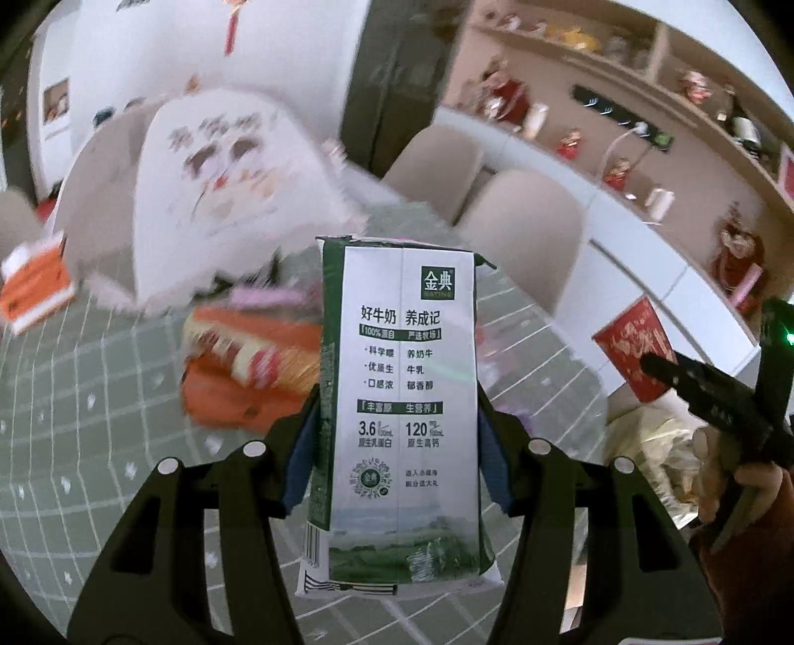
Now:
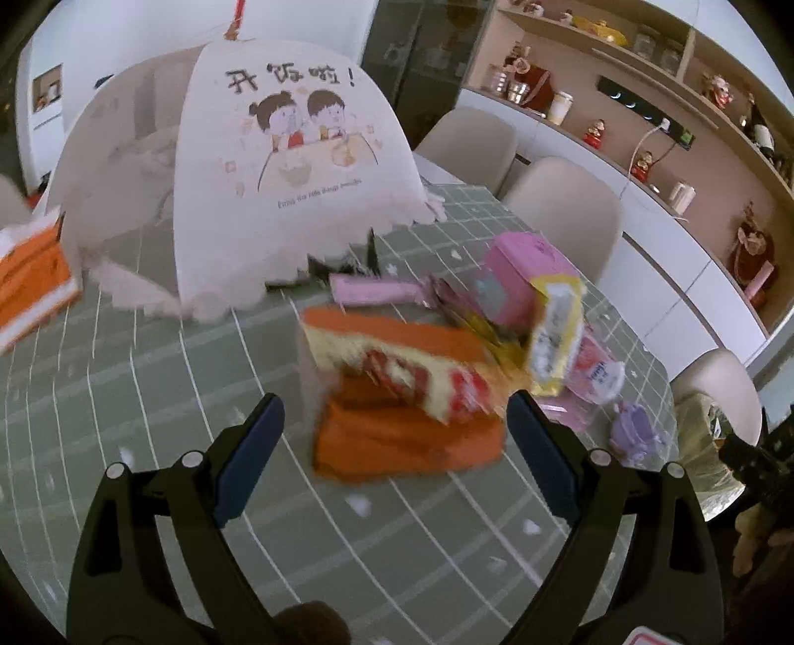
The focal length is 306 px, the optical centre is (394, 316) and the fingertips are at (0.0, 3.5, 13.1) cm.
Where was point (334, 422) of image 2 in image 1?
[190, 380]
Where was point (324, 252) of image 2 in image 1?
[242, 268]
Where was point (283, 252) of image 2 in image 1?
[209, 269]
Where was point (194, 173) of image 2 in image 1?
[148, 211]
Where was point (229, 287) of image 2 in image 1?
[169, 294]
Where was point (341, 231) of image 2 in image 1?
[259, 251]
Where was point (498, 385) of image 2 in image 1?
[292, 363]
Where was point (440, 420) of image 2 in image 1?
[241, 384]
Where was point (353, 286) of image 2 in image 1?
[249, 293]
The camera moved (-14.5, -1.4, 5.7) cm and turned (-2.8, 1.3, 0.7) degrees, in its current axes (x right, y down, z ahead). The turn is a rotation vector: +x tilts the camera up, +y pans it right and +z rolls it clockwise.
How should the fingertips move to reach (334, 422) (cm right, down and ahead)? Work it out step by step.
In image 1: (190, 380)
Lens distortion: too large to triangulate
Depth ≈ 15.2 cm
Right of the camera ≈ -3.1 cm
Down from the camera ≈ 5.6 cm
Offset = (right, down, depth) − fingertips = (-3.1, 5.6, 15.2) − (0.0, 3.5, 13.1) = (-3.1, 2.1, 2.1) cm
Between the fingers? no
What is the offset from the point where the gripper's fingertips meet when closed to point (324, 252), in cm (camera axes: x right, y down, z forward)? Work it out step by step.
In image 1: (242, 268)
Lens distortion: too large to triangulate
Depth ≈ 31.7 cm
Right of the camera ≈ -7.5 cm
Down from the camera ≈ -6.9 cm
Offset = (right, down, depth) − fingertips = (-7.5, -6.9, 31.7) − (0.0, 3.5, 13.1) = (-7.5, -10.4, 18.6) cm
Between the fingers? no
